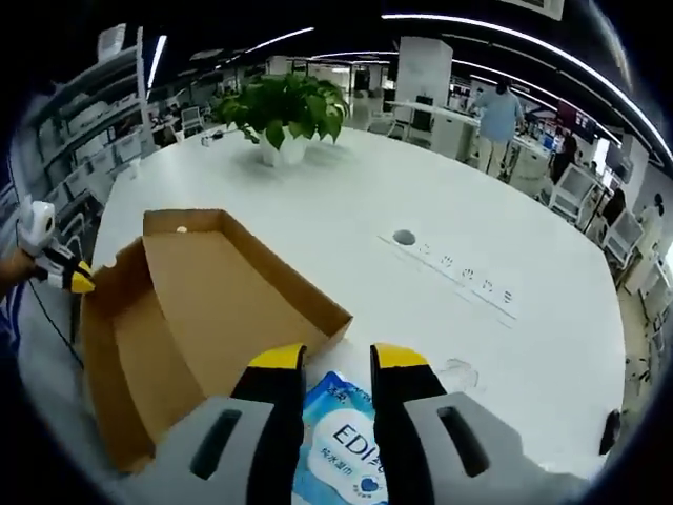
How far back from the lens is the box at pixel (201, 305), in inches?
Around 7.7 in.
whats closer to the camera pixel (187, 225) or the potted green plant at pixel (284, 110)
Should be pixel (187, 225).
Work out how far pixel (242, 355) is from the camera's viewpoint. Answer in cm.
Close to 16.7 cm.
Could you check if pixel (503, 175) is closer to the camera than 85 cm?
Nope.
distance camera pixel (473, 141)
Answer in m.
I'd say 2.448 m.
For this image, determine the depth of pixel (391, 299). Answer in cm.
Its depth is about 28.5 cm.
